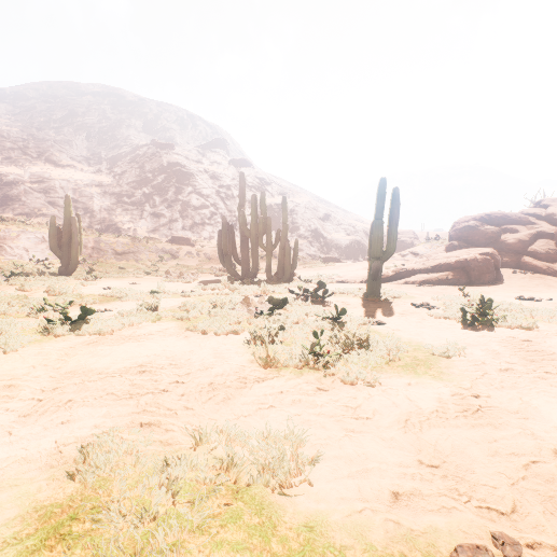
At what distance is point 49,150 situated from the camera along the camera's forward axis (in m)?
60.1

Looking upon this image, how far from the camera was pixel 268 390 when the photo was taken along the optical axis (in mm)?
3584

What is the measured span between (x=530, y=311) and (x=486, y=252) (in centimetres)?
857

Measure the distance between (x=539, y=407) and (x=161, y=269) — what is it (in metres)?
24.1

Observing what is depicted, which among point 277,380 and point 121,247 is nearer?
point 277,380

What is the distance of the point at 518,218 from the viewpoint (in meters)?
20.2

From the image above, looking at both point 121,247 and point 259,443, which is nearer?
point 259,443

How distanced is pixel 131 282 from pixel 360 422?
1420 centimetres

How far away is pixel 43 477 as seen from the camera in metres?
2.03

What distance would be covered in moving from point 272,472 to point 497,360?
13.2 ft

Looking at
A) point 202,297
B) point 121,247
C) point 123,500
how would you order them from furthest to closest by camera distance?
1. point 121,247
2. point 202,297
3. point 123,500

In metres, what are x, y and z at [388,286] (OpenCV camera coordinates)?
(4.52, 0.36, 14.74)

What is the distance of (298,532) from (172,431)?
135cm

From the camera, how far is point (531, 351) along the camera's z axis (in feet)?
17.5

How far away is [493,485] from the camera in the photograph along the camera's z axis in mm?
2134

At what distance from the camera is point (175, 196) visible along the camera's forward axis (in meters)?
50.8

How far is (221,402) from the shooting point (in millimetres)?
3283

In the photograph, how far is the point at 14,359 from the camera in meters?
4.46

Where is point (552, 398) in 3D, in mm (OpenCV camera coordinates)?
(2711, 1204, 3584)

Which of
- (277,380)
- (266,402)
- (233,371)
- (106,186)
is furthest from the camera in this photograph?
(106,186)

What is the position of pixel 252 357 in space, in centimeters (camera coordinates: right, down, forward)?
(-37, 110, 473)

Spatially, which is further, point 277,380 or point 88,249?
point 88,249

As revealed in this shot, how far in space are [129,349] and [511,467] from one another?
15.3 ft
